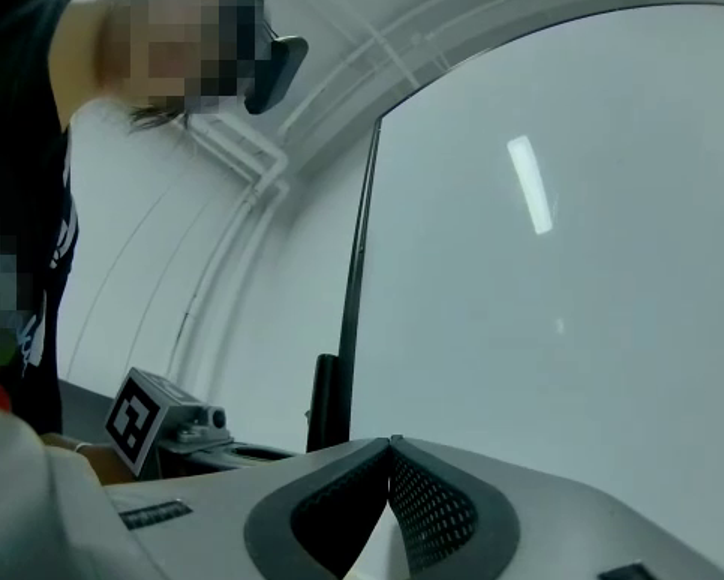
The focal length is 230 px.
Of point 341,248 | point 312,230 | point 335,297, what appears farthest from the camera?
point 312,230

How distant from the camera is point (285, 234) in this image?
180.1 cm

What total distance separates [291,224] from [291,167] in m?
0.613

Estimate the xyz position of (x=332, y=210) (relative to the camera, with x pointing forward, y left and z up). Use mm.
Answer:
(1385, 187, 486)

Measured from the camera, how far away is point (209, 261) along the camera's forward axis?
1258mm

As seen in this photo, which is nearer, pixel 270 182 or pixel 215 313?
pixel 215 313

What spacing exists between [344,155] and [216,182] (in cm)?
103.9

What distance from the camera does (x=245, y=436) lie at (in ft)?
3.320

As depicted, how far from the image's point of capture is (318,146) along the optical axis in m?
1.853

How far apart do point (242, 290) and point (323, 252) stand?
616mm

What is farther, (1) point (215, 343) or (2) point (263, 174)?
(2) point (263, 174)

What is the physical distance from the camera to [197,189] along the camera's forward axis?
4.452ft

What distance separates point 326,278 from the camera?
1.050 m

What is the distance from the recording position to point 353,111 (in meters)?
1.592

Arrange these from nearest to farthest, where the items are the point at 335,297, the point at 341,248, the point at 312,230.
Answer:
the point at 335,297, the point at 341,248, the point at 312,230

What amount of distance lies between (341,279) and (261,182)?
1174 millimetres

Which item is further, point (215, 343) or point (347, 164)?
point (347, 164)

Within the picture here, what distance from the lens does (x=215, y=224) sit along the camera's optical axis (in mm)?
1371

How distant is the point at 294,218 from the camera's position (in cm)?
193.4

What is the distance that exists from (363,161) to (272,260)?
0.928 meters

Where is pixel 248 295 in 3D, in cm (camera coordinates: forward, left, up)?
(140.4, 72.7, -2.6)

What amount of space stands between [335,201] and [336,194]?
0.301 ft

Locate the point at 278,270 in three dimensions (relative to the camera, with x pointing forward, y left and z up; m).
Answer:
(1.595, 0.593, 0.144)
